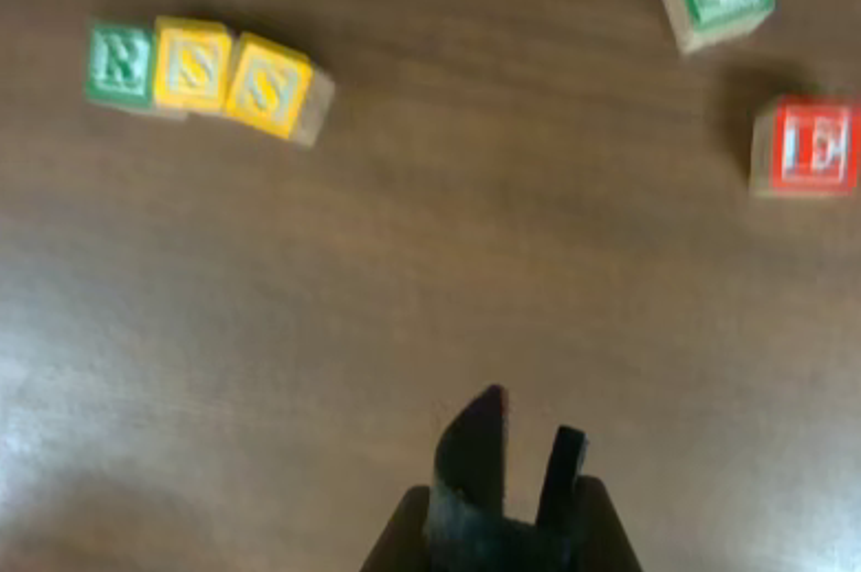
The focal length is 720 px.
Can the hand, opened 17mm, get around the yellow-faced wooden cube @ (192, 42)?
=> nope
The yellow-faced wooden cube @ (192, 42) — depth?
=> It's roughly 29.0cm from the lens.
